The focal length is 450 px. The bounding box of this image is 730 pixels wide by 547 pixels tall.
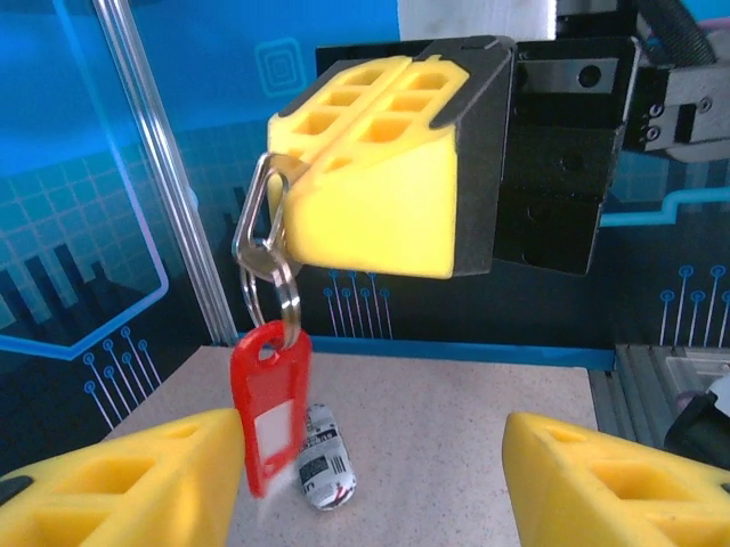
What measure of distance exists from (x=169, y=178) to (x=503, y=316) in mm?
624

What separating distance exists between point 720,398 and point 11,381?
0.77m

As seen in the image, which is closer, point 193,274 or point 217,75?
point 217,75

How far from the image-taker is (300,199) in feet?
0.28

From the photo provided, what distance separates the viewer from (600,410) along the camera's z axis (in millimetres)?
579

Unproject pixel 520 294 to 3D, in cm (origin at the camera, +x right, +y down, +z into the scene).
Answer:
(24.6, 3.4, 70.0)

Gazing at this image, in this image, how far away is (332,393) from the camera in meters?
0.69

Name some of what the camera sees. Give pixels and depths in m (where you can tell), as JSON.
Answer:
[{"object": "silver metal key", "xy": [260, 221]}, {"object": "small white-labelled cylinder", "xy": [324, 458], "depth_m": 0.527}, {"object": "red keyring tag", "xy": [270, 405]}]

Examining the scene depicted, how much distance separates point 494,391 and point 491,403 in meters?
0.03

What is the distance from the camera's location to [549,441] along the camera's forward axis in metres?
0.07

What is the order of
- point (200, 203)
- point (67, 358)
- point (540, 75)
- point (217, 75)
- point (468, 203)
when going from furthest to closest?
1. point (200, 203)
2. point (217, 75)
3. point (67, 358)
4. point (540, 75)
5. point (468, 203)

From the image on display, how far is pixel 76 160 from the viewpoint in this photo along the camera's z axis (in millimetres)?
651

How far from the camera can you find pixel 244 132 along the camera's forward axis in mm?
729

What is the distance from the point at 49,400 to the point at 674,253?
886mm

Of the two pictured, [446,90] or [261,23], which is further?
[261,23]

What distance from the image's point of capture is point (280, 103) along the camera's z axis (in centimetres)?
68.6

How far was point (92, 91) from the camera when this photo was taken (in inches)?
26.47

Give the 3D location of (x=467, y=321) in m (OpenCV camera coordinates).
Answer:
(0.173, 0.083, 0.753)
